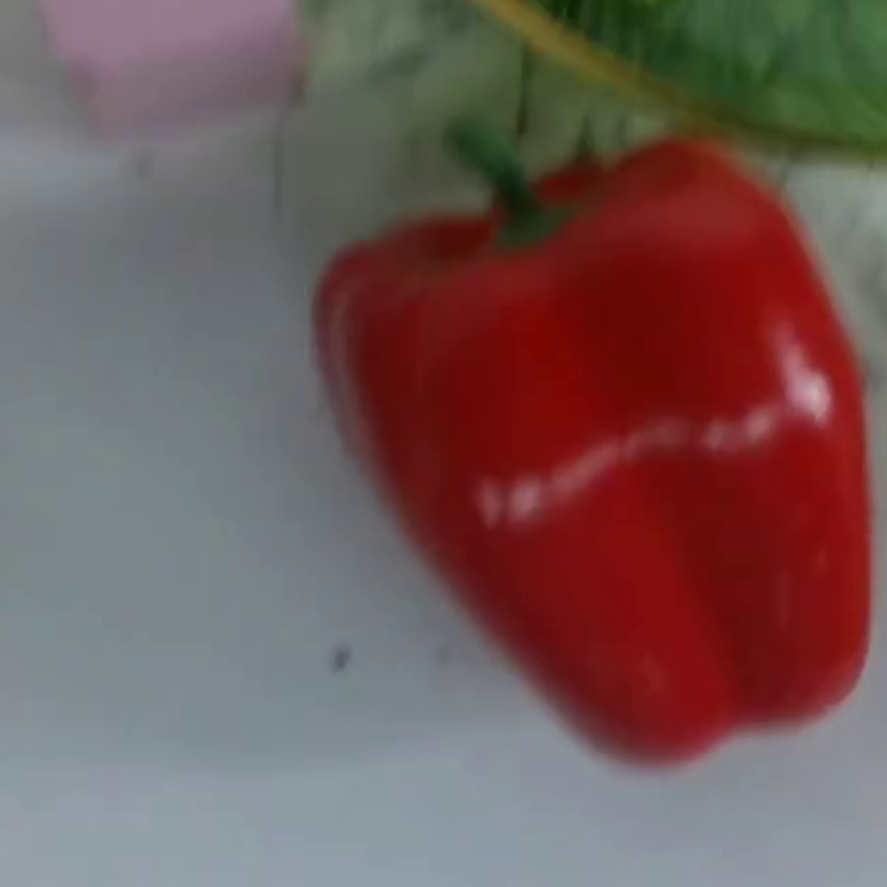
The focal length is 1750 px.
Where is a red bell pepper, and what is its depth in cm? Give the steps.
Position in the image: (591, 372)
Edge pixels: (430, 556), (827, 300)
Size in pixels = sqrt((827 - 430)^2 + (556 - 300)^2) = 472 px
True size: about 6.4 cm
Distance = focal length * true size / size in pixels = 1750 * 6.4 / 472 = 23.7 cm
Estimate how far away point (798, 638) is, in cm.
23.7
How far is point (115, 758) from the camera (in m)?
0.28
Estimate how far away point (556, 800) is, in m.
0.28
